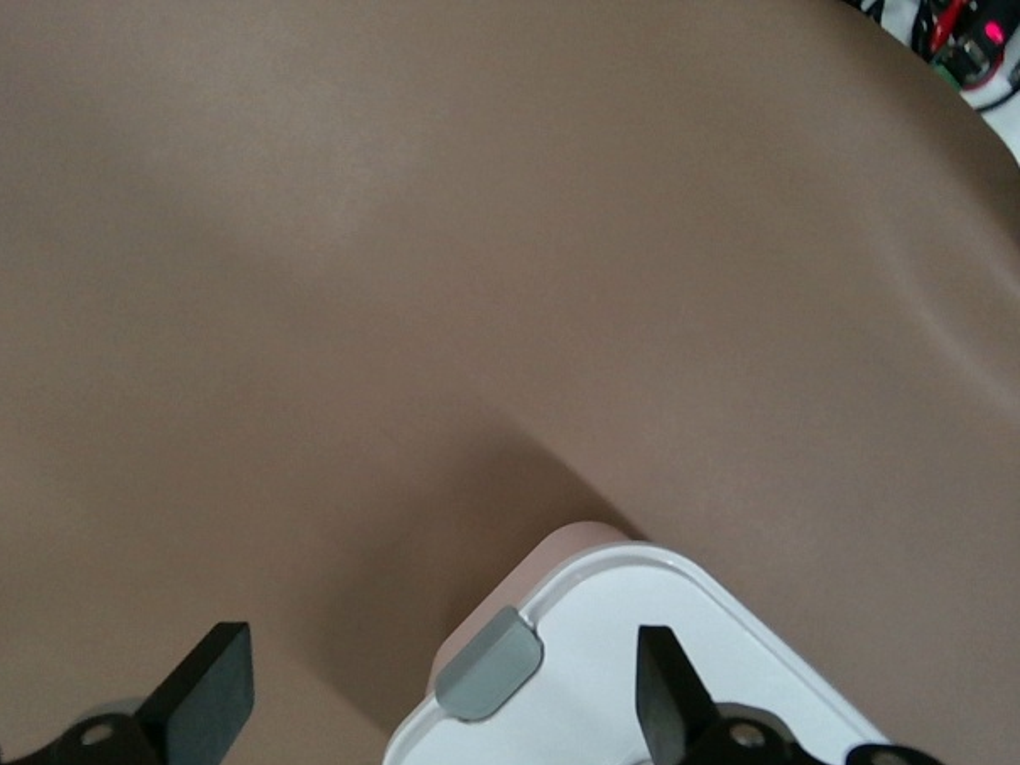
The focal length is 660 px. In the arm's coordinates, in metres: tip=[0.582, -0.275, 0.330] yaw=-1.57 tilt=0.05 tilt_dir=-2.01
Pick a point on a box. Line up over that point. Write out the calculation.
Box: at (683, 617)
Spot straight below the gripper: (453, 447)
Offset right in the picture ≈ 0.125 m
Offset up in the picture ≈ -0.072 m
Picture right, in the arm's axes = (cos(yaw), sin(yaw)) = (cos(-1.57), sin(-1.57)) = (0.001, -1.000)
Picture up, in the arm's axes = (-sin(yaw), cos(yaw)) = (1.000, 0.001)
Move = offset right × picture right + offset up × picture up = 0.125 × (0.001, -1.000) + (-0.072) × (1.000, 0.001) = (-0.072, -0.125) m
New position = tip + move = (0.582, -0.275) + (-0.072, -0.125) = (0.510, -0.400) m
Distance to move = √((-0.072)² + (-0.125)²) = 0.144 m
Already lined up (within 0.02 m)? 0.144 ≥ 0.02, so no
